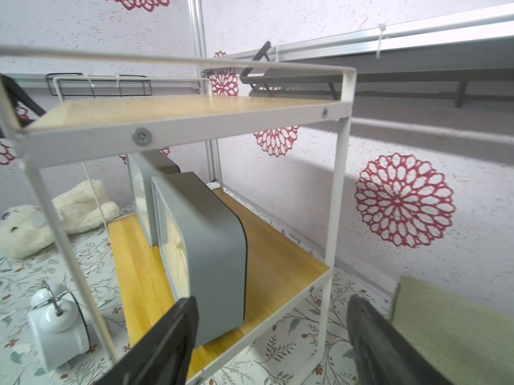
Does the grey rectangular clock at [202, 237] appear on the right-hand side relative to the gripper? no
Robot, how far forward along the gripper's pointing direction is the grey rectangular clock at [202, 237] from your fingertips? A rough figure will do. 52 mm
